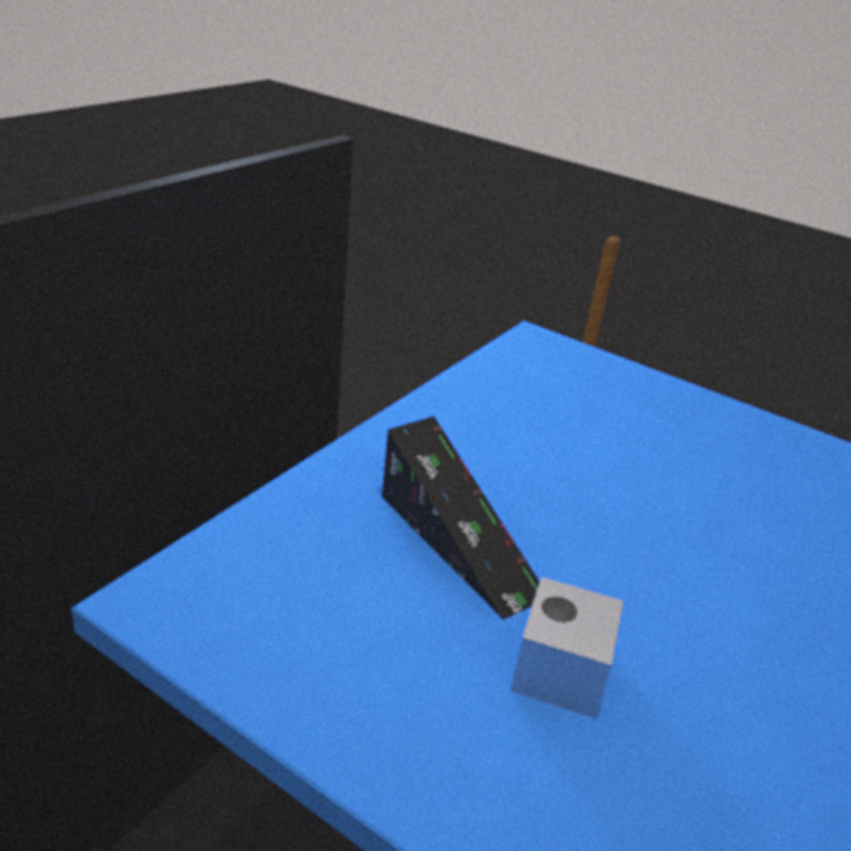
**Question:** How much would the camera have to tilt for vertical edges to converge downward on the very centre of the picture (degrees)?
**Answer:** approximately 58°

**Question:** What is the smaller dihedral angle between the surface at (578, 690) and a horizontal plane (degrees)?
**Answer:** approximately 90°

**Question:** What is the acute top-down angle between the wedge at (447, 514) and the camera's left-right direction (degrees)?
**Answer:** approximately 55°

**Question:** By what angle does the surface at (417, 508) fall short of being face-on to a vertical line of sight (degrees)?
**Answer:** approximately 90°

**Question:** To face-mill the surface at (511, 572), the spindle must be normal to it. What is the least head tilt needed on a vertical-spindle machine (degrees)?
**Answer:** approximately 23°

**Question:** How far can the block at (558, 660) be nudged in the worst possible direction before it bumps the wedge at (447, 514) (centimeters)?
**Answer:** approximately 1.8 centimetres

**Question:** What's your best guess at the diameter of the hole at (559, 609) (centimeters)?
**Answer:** approximately 2.7 centimetres

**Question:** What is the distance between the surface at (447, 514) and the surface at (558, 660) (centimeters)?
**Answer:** approximately 17.8 centimetres

